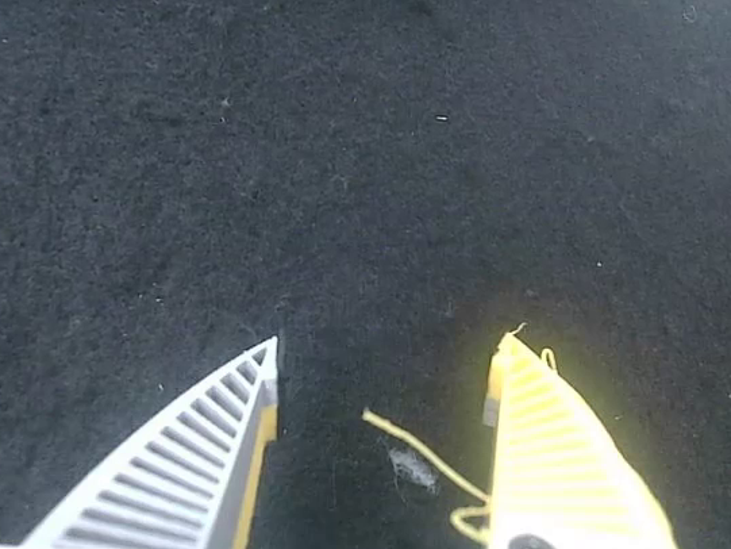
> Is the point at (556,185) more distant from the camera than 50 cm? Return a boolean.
False
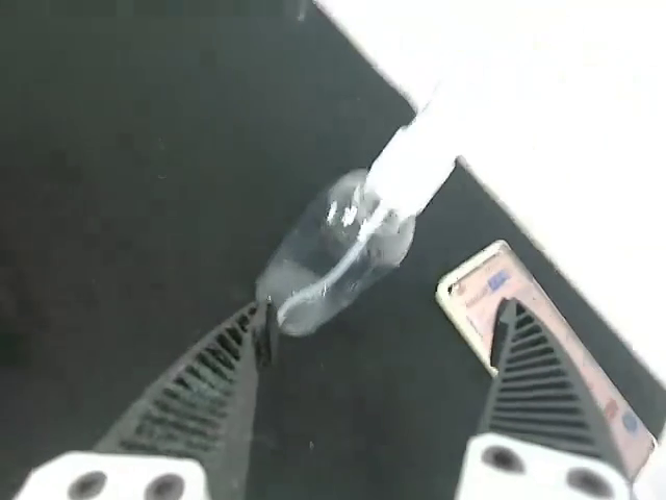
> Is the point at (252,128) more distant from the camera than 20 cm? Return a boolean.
True
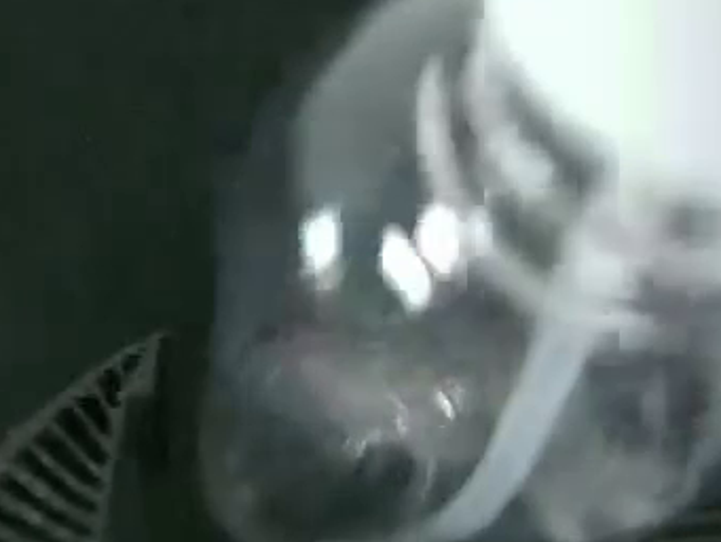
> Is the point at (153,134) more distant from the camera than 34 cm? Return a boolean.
False
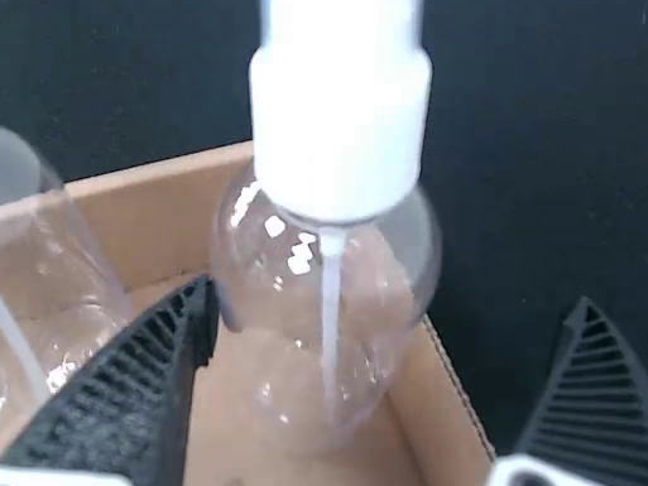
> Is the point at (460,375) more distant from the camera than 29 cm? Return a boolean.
False
